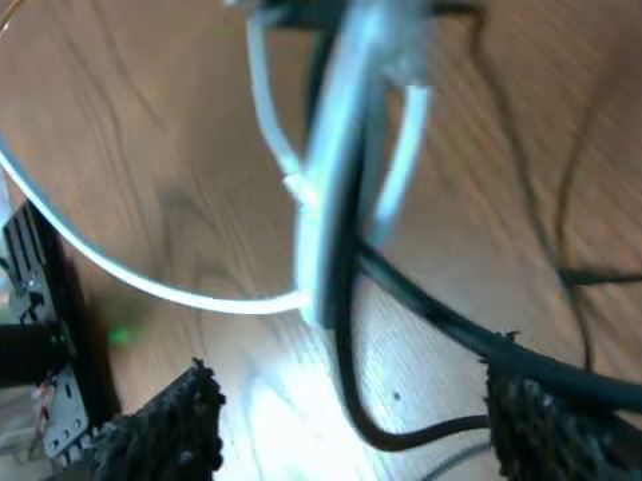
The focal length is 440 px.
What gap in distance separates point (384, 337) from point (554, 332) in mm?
114

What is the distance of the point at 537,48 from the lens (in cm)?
30.0

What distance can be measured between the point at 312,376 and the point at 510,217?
190 mm

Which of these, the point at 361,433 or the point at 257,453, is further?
the point at 257,453

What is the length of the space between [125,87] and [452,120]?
400mm

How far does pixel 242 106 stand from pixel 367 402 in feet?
0.965

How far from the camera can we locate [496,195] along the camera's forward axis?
297 millimetres

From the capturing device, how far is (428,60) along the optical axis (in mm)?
338

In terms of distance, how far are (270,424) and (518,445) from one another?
317 millimetres

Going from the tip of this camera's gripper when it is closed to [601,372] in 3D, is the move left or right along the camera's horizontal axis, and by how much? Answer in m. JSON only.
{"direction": "right", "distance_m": 0.164}

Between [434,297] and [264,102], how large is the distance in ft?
0.795

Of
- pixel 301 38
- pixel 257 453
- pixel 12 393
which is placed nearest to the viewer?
pixel 257 453

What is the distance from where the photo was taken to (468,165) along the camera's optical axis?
0.310 metres

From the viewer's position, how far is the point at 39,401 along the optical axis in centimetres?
45.0

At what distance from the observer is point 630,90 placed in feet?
0.876

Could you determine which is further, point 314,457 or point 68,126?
point 68,126

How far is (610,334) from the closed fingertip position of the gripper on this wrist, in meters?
0.233

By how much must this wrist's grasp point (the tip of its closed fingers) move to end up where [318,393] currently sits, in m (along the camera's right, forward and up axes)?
(-0.004, 0.243, -0.085)

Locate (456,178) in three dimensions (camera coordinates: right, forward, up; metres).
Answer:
(0.099, 0.312, 0.045)

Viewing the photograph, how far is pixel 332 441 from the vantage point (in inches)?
12.82

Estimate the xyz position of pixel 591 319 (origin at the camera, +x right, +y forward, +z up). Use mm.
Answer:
(166, 258, -49)

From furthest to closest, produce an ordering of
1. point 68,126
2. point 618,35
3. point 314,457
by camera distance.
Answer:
point 68,126, point 314,457, point 618,35

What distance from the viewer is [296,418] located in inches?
13.53

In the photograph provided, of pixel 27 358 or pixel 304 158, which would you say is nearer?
pixel 304 158

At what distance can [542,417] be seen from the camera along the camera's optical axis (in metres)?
0.069

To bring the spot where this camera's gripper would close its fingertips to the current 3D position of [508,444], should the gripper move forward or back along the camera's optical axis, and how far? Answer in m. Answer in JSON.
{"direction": "back", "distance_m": 0.024}

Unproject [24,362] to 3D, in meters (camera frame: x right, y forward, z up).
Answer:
(-0.283, 0.423, -0.117)
